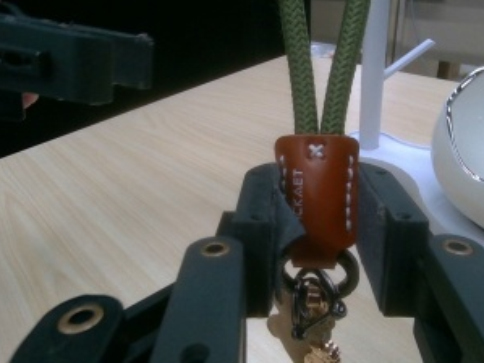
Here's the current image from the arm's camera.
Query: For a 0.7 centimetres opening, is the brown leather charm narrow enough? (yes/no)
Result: no
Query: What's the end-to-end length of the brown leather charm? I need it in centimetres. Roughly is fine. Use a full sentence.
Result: The real-world length of the brown leather charm comes to approximately 3 centimetres.
